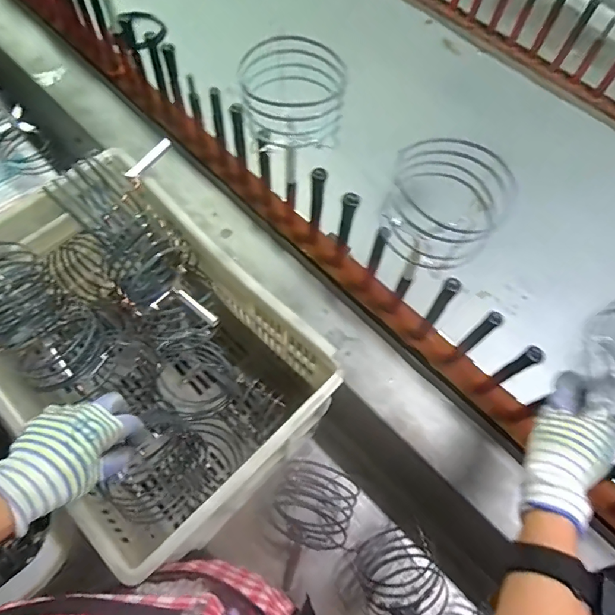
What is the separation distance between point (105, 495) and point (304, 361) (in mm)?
282

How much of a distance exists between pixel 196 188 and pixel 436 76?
2.154 feet

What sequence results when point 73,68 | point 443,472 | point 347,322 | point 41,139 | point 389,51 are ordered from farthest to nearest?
1. point 389,51
2. point 41,139
3. point 73,68
4. point 347,322
5. point 443,472

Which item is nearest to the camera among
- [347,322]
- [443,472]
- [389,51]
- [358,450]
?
[443,472]

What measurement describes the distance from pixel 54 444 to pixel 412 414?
1.363 feet

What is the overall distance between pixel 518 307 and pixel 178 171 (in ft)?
1.96

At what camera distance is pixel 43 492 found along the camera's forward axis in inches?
15.26

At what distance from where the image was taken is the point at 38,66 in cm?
87.4

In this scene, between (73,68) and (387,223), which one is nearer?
(387,223)

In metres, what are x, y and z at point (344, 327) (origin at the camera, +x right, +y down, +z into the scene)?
(0.054, 0.030, 0.660)

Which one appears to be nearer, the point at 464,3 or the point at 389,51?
the point at 464,3

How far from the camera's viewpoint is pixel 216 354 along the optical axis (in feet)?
2.45

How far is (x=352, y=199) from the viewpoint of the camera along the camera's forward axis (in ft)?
1.82

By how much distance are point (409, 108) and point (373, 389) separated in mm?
799

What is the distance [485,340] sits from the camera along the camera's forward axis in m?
0.69

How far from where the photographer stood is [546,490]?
1.334 feet

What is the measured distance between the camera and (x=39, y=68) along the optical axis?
0.88 meters

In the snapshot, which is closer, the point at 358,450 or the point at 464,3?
the point at 358,450

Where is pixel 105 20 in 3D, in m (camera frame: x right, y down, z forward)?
(-0.340, -0.484, 0.769)

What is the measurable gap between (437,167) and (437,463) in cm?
36.5

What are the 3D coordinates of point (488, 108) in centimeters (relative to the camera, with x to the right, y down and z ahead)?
(40.8, -44.9, 102.9)

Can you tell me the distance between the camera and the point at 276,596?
54.2cm

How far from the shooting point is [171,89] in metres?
0.74
